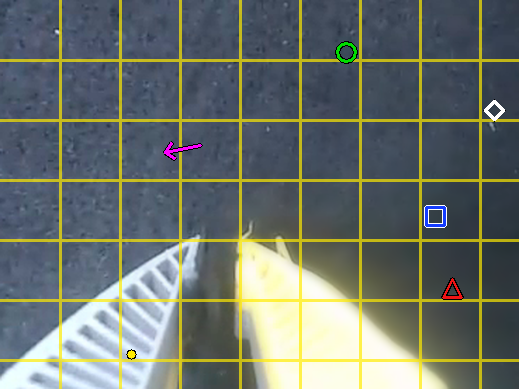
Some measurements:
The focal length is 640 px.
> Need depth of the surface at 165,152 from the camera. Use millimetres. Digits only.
156
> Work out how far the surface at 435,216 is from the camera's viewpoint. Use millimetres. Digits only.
154
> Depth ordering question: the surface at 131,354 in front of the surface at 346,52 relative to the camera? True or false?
true
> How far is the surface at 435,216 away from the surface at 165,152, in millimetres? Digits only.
67
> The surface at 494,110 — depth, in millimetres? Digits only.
155
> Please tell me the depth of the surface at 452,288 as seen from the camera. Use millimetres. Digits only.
153
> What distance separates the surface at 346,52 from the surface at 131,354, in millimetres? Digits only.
92
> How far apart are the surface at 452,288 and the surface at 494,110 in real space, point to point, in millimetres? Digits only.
45
